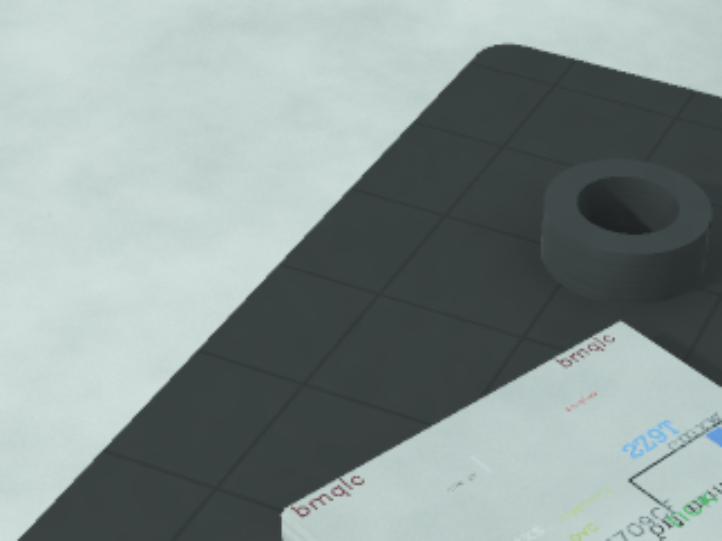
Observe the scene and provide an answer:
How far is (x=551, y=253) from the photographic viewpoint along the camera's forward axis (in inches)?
20.61

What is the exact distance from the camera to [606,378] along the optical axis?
47.1cm

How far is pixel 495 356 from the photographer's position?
0.495 m

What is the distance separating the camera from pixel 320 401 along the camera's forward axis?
480 mm

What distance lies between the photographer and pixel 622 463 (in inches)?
17.43

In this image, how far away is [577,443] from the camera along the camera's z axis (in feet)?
1.474

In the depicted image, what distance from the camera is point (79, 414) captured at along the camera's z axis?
0.480 metres

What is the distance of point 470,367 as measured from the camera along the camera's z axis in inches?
19.33
